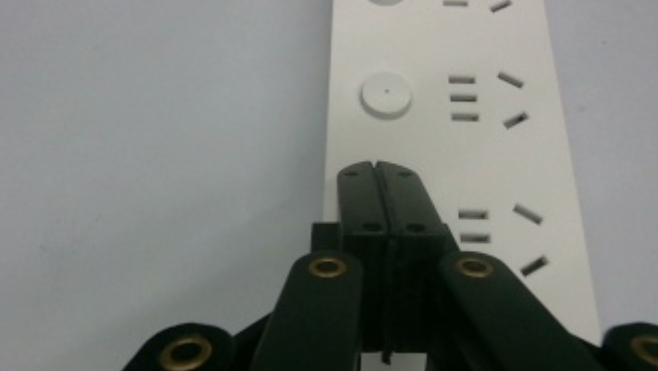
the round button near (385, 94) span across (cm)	1.5
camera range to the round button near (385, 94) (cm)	12.7
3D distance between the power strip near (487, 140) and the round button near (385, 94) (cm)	3.2
